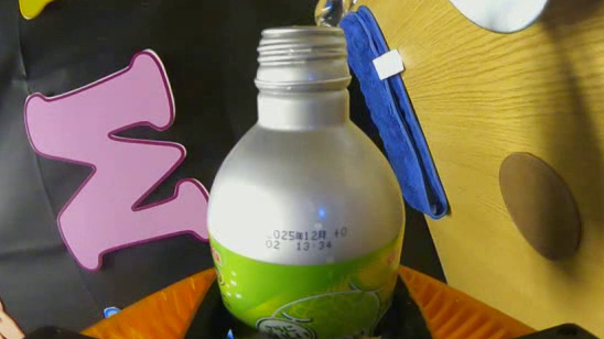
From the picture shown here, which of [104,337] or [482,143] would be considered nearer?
[104,337]

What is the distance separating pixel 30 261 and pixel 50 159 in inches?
10.71

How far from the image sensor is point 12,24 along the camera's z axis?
513 millimetres

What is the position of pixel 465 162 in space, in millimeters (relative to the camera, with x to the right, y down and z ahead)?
(169, -4, 340)

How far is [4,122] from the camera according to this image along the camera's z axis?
539mm

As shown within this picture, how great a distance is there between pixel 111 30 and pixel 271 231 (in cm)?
63.1

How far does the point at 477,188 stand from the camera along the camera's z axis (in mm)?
334

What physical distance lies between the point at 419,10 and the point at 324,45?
9.60 inches

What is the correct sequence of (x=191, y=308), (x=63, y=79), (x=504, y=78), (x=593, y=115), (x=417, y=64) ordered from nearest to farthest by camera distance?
(x=191, y=308)
(x=593, y=115)
(x=504, y=78)
(x=417, y=64)
(x=63, y=79)

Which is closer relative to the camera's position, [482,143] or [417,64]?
[482,143]

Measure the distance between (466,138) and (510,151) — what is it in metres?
0.075

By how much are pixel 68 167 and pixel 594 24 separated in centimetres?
71.7

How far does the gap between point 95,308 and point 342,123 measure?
0.722 m

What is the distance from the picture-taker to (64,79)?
0.534 meters

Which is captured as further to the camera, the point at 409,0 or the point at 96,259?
the point at 96,259

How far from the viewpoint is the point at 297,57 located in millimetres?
91

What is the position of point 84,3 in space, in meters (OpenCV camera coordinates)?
(-0.434, -0.346, 0.521)

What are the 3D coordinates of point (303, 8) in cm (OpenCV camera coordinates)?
(0.2, -31.2, 54.6)

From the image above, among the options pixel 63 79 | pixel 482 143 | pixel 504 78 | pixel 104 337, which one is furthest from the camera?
pixel 63 79

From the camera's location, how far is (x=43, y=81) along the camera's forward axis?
0.533 m

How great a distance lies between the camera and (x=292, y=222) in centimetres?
9.2

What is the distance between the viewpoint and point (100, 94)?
21.14 inches

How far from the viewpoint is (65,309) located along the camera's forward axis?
575mm
